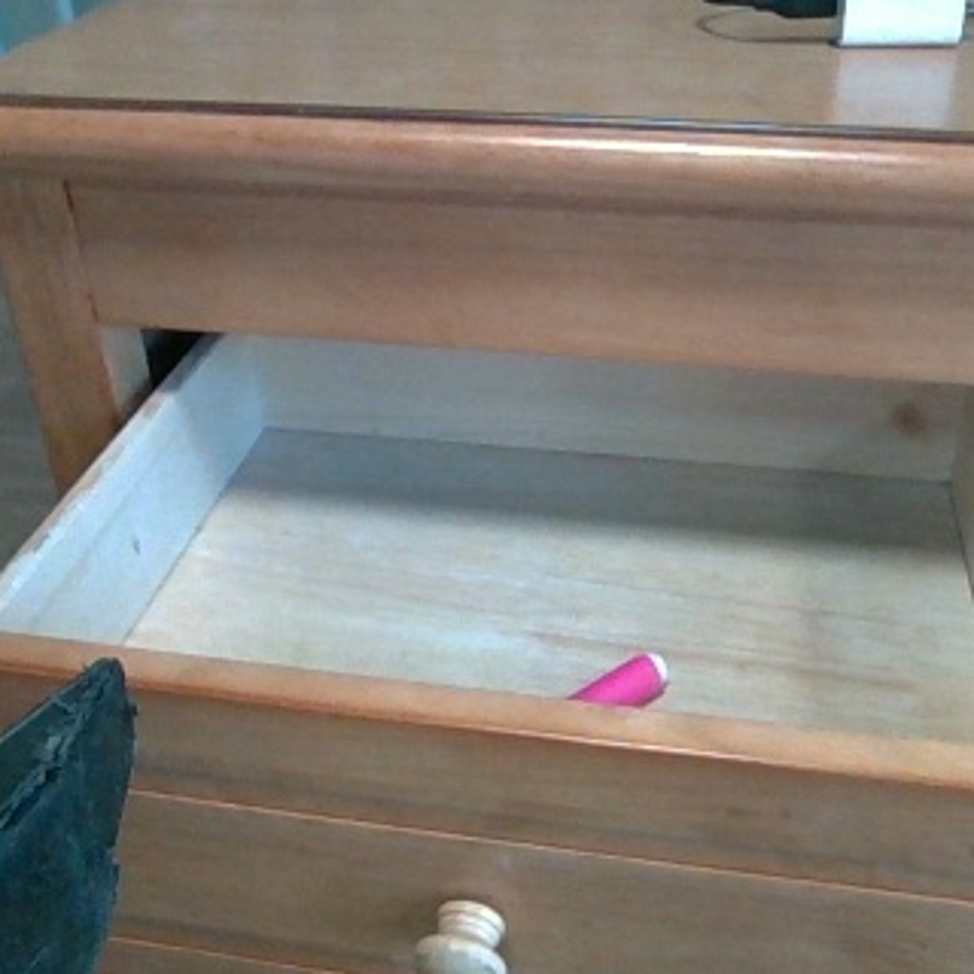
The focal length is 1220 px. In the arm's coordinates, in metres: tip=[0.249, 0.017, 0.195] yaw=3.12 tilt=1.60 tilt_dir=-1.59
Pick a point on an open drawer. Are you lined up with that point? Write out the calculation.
Open drawer: pixel (750, 902)
Going straight down, the gripper lands: below the image
Gap right in the image ≈ 0.048 m
Gap up in the image ≈ 0.136 m
Image right, in the arm's axes = (cos(yaw), sin(yaw)) = (cos(3.12), sin(3.12)) = (-1.000, 0.022)
Image up, in the arm's axes = (-sin(yaw), cos(yaw)) = (-0.022, -1.000)
Move = gap right × image right + gap up × image up = 0.048 × (-1.000, 0.022) + 0.136 × (-0.022, -1.000) = (-0.051, -0.135) m
Goal = tip + move = (0.249, 0.017) + (-0.051, -0.135) = (0.198, -0.118) m
Length of the move = √((-0.051)² + (-0.135)²) = 0.144 m
Lined up (within 0.02 m)? 0.144 ≥ 0.02, so no
